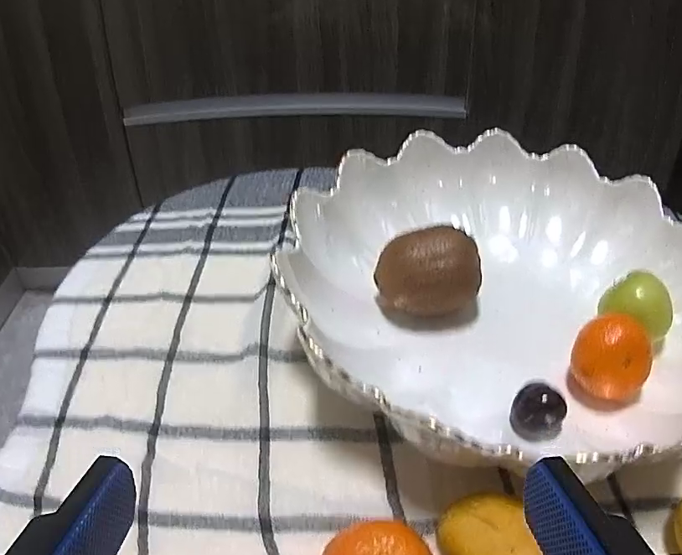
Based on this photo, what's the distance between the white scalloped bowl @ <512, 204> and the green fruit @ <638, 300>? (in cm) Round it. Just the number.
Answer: 14
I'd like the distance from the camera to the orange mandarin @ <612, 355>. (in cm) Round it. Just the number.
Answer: 24
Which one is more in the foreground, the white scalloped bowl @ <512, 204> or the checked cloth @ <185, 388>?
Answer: checked cloth
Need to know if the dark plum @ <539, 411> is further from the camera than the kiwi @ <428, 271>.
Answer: No.
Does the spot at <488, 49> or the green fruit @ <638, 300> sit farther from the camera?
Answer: spot at <488, 49>
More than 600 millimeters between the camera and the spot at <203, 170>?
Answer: Yes.
